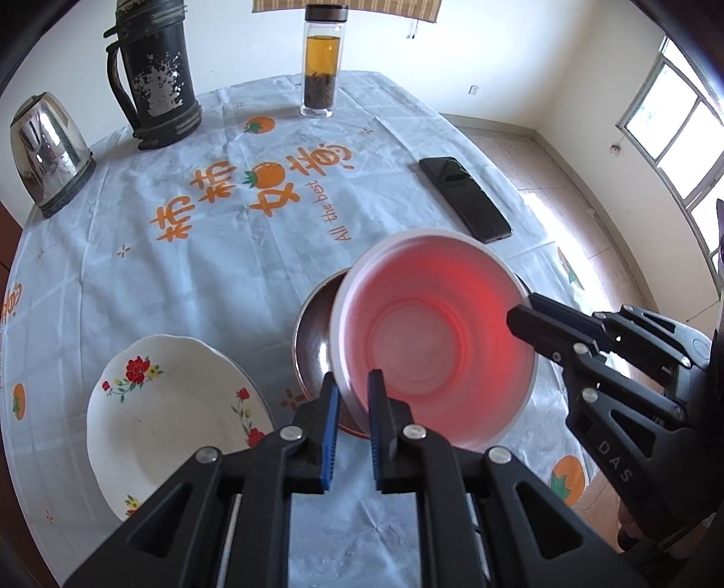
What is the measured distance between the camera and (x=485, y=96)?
67.98 inches

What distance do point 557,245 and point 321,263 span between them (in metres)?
0.38

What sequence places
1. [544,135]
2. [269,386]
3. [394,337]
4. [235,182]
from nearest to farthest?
[394,337] → [269,386] → [235,182] → [544,135]

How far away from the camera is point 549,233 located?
359 mm

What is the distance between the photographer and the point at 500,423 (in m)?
0.12

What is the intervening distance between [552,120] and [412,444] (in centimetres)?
356.6

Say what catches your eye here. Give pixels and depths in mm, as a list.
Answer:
- tablecloth [181, 253]: 258 mm
- dark metal bowl [314, 343]: 196 mm

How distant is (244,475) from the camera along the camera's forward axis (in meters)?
0.07

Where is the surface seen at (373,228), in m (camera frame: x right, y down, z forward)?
(0.021, -0.091, 0.302)

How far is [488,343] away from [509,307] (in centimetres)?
2.7

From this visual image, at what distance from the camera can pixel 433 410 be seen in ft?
0.51

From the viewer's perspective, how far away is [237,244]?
27.2 centimetres

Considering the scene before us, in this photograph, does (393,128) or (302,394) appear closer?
(302,394)

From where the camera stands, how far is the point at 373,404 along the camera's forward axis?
0.316 feet

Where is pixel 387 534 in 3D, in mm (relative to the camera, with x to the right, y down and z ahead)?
(28, 195, 179)

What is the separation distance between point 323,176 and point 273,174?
66mm

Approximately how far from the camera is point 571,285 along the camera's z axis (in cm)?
32.2

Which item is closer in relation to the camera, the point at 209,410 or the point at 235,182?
the point at 209,410
